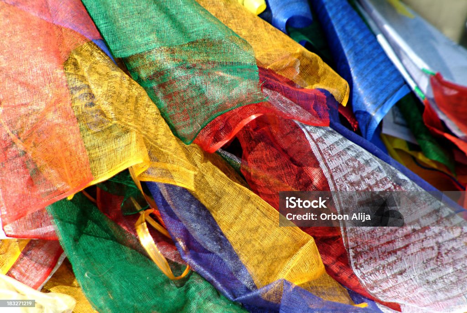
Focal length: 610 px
In camera coordinates, the translucent fabric at pixel column 192, row 175 has a depth of 0.537 meters.
Measured point to point, the translucent fabric at pixel column 192, row 175 and the yellow ribbon at pixel column 153, row 247 are 0.080 meters apart.
The yellow ribbon at pixel column 153, row 247 appears at a camera distance of 0.560 meters.
